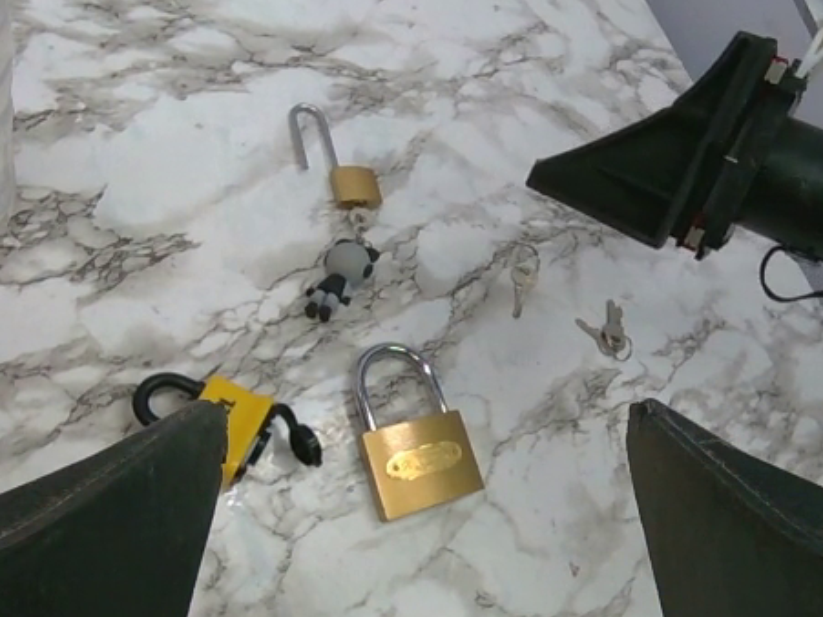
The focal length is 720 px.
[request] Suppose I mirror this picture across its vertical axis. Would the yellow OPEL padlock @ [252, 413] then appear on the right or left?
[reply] Right.
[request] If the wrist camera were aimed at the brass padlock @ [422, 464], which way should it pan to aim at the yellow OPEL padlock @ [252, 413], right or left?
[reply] Left.
